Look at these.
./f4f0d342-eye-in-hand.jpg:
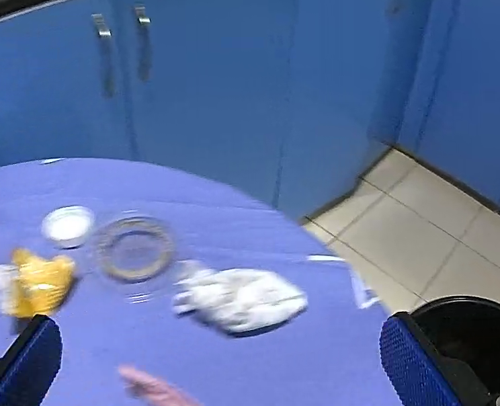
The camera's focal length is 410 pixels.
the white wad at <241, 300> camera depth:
264 mm
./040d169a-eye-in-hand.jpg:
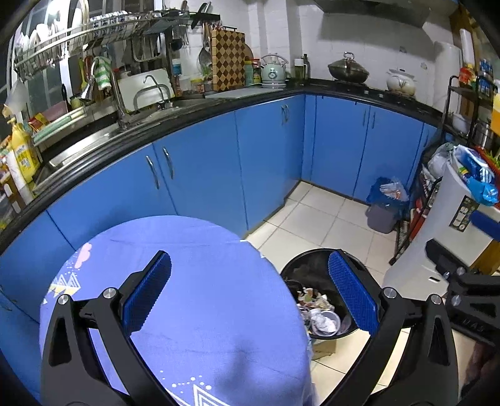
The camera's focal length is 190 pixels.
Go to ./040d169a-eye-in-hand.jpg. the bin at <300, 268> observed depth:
444 mm
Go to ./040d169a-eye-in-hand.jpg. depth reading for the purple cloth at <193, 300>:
274 mm
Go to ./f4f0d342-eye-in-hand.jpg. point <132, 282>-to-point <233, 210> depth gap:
66 mm
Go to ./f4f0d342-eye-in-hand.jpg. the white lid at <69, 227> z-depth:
313 mm
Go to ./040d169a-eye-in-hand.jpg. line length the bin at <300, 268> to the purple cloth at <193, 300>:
274 mm
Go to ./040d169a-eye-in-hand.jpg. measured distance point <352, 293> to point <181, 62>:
1279 mm
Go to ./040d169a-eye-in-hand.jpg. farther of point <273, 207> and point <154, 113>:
point <273, 207>
